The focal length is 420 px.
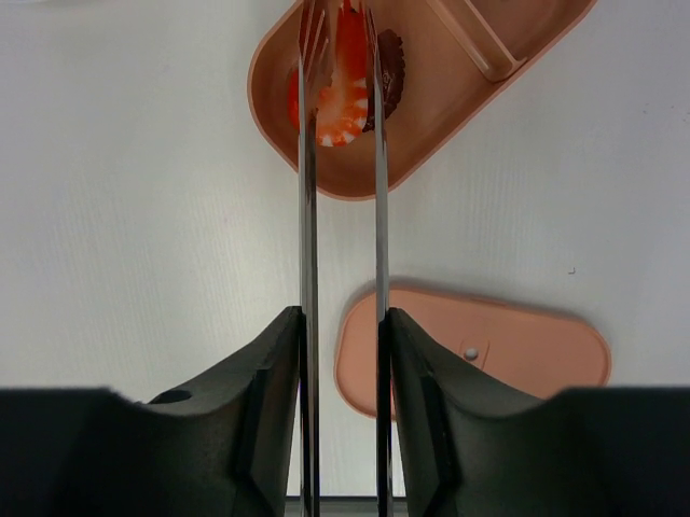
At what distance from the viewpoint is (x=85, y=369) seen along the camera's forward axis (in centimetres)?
32.2

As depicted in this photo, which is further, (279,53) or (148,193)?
(148,193)

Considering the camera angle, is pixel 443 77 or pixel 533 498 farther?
pixel 443 77

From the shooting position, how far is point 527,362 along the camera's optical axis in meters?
0.299

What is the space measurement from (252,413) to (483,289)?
0.778 feet

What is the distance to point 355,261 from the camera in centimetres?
28.5

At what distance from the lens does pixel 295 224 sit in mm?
280

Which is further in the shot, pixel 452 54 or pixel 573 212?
pixel 573 212

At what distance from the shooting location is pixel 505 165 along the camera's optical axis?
262mm

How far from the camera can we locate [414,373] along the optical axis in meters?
0.096

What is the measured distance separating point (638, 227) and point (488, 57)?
5.79 inches

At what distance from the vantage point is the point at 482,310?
28.9 cm

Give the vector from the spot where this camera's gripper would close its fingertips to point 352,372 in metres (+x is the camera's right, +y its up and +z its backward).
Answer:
(0.004, -0.060, -0.156)

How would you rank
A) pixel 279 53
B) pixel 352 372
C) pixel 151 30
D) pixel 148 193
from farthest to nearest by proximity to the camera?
1. pixel 352 372
2. pixel 148 193
3. pixel 151 30
4. pixel 279 53

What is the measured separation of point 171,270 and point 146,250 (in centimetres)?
2.2

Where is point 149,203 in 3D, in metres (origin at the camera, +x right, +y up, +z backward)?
(-0.134, 0.040, -0.281)

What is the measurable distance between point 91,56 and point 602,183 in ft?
1.071

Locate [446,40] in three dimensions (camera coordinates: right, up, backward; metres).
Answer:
(0.056, 0.128, -0.240)

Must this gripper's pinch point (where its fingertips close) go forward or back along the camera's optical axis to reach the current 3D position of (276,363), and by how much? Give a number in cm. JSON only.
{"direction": "back", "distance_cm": 5.1}

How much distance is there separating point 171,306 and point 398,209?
174 mm

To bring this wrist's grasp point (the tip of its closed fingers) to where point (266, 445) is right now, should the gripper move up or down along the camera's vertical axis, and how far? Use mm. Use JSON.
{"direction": "down", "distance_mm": 19}

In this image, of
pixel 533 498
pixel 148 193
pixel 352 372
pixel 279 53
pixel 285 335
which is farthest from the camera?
pixel 352 372

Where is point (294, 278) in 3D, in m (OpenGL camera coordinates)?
(-0.038, -0.011, -0.291)

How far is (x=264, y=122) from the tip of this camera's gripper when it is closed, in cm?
13.2

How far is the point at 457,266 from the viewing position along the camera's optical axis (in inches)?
11.14

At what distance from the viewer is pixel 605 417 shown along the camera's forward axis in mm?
33

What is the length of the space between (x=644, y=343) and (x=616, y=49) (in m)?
0.194
